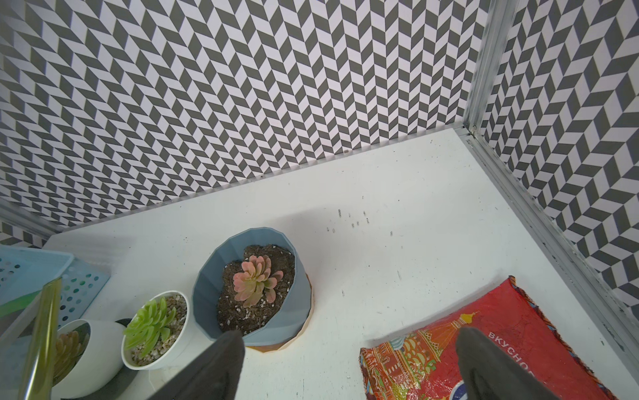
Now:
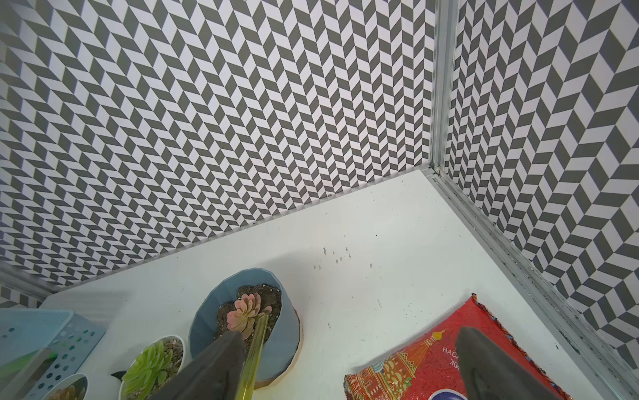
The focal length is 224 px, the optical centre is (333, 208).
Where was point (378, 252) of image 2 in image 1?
[400, 220]
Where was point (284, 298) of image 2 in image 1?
[297, 263]
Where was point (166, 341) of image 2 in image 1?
[169, 296]
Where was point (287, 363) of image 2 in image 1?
[298, 329]
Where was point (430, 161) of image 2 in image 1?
[465, 120]
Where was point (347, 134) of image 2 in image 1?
[375, 78]
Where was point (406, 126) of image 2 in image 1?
[446, 73]
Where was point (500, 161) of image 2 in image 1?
[562, 122]
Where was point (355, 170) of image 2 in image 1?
[378, 124]
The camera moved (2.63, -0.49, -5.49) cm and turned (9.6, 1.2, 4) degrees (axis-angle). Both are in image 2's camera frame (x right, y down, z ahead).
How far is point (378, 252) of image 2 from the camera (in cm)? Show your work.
In image 1: (400, 220)
Lens distortion: small
Corrected for the turn = (400, 220) rotated by (-9.6, -1.2, -4) degrees = (398, 253)
Shift in x = 398 - 378 = 20 px
Pixels from centre = 398 - 333 = 65 px
Depth = (focal length * move right - pixels from centre * move ahead) / shift = (224 * 2.63 - 65 * (-5.49)) / 20 = (589.12 - (-356.85)) / 20 = 945.97 / 20 = 47.3 cm
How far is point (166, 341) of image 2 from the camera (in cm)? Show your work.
In image 1: (169, 296)
Lens distortion: small, but non-square pixels can throw off triangulation
Depth by eye: about 34.6 cm
